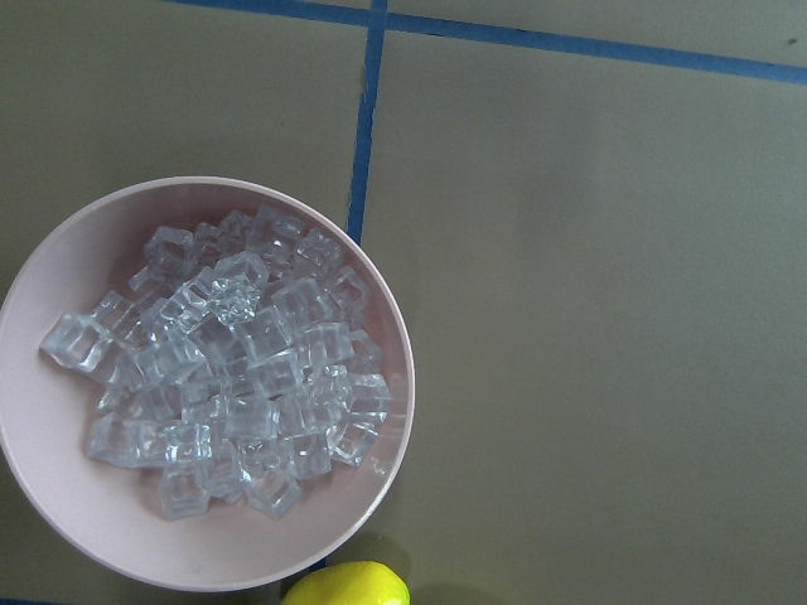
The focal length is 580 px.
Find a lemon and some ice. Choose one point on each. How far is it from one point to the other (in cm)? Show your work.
Lemon: at (359, 582), depth ≈ 35.3 cm
Ice: at (183, 498), depth ≈ 33.1 cm
Offset across the image ≈ 11.5 cm
Depth offset = 35.3 − 33.1 = 2.2 cm
Total distance = √(offset across the image² + depth offset²) = √(11.5² + 2.2²) = 11.7 cm
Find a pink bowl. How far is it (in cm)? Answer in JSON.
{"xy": [98, 504], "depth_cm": 30.9}
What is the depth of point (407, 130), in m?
0.364
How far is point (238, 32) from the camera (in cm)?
35.6
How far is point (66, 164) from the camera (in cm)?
36.1
